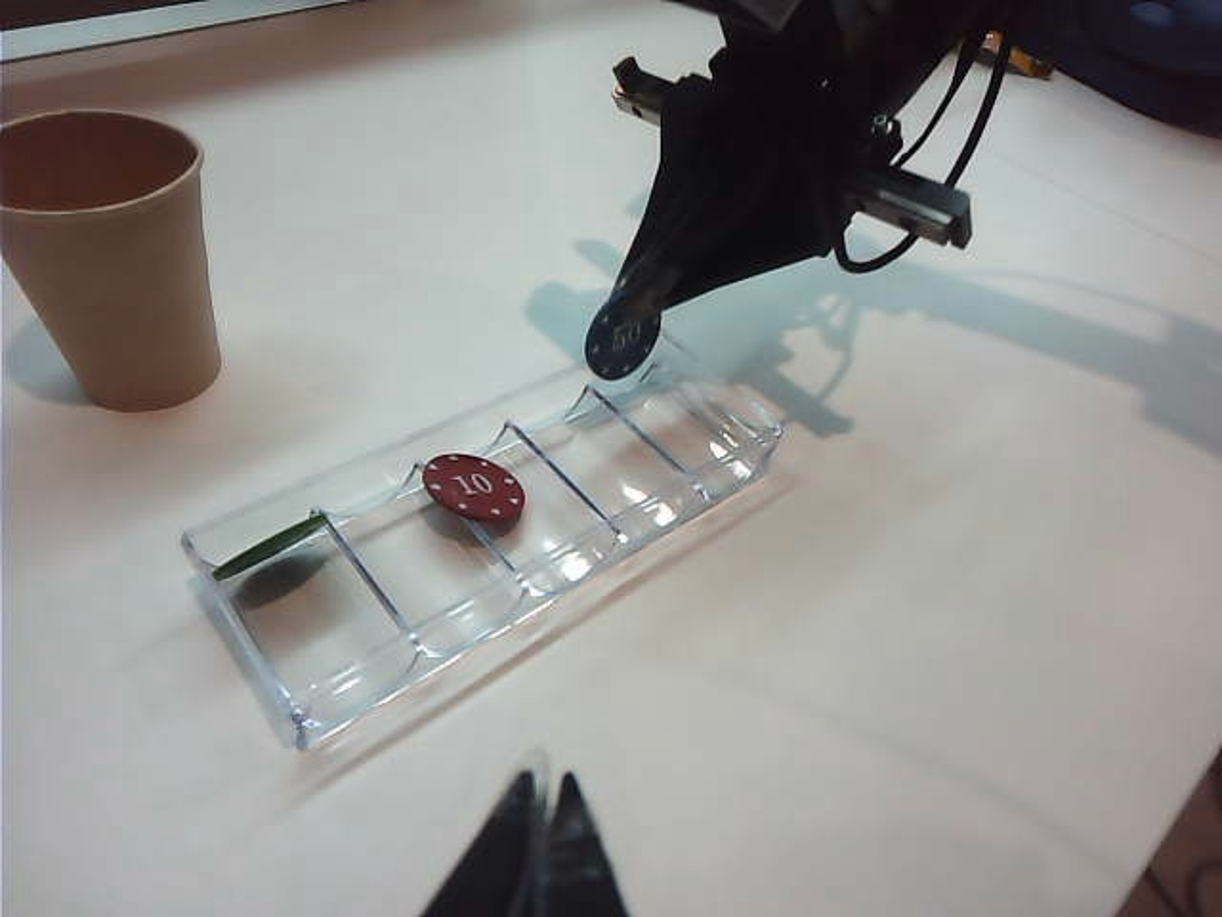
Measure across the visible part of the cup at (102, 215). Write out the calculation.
Physical size ≈ 11.0 cm
Edge pixels: (93, 111), (120, 409)
Apparent size = √((120 - 93)² + (409 - 111)²) = 299 px
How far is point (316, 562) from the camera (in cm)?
30.0
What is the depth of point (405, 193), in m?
0.48
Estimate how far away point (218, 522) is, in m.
0.31
